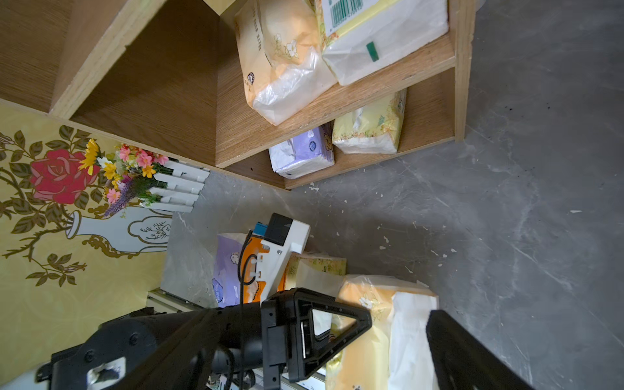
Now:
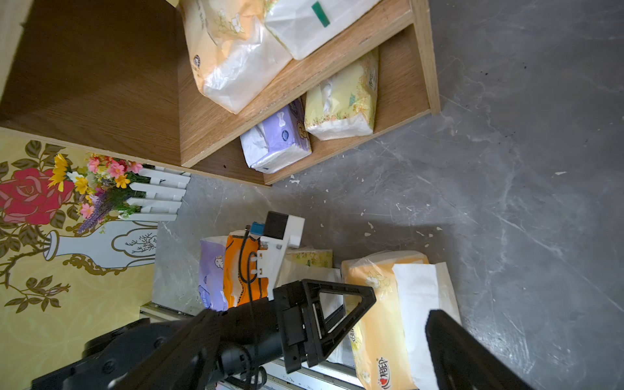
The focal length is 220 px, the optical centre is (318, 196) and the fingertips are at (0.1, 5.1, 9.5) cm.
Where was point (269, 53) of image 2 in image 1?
[319, 78]
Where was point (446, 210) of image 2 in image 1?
[461, 233]
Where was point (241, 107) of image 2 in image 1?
[281, 120]
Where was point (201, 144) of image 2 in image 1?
[237, 149]
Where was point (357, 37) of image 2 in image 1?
[402, 73]
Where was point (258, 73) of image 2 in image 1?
[305, 94]
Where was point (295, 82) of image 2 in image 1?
[337, 105]
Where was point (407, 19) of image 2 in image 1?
[450, 63]
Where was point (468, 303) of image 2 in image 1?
[476, 324]
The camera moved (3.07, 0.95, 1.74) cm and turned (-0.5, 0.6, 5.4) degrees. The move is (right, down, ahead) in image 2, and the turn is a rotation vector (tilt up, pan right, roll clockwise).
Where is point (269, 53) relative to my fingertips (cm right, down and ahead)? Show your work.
Match in image 1: (319, 78)
Lens distortion: small
With the camera's turn undone = (319, 78) rotated by (0.5, -0.6, -5.4) degrees = (305, 76)
Disparity in x = 305 - 269 = 36 px
Pixels from centre = 305 - 318 = -13 px
Depth = (focal length * move right - pixels from centre * move ahead) / disparity = (220 * 3.07 - (-13) * 1.74) / 36 = (675.4 - (-22.62)) / 36 = 698.02 / 36 = 19.4 cm
Right of the camera ~ -4.3 cm
Down from the camera ~ -11.8 cm
Offset = (right, down, depth) - fingertips = (-4.3, -11.8, 19.4) - (0.1, 5.1, 9.5) = (-4.4, -16.9, 9.9) cm
Between the fingers? no
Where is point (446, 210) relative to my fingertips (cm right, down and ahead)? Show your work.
Match in image 1: (461, 233)
Lens distortion: small, but non-square pixels can throw off triangulation
Estimated depth ~ 28.3 cm
Right of the camera = (x - centre x) * depth / focal length = (446 - 318) * 28.3 / 220 = 16.5 cm
Down from the camera = (y - centre y) * depth / focal length = (210 - 196) * 28.3 / 220 = 1.8 cm
Offset = (right, down, depth) - fingertips = (16.5, 1.8, 28.3) - (0.1, 5.1, 9.5) = (16.4, -3.3, 18.8) cm
Between the fingers? no
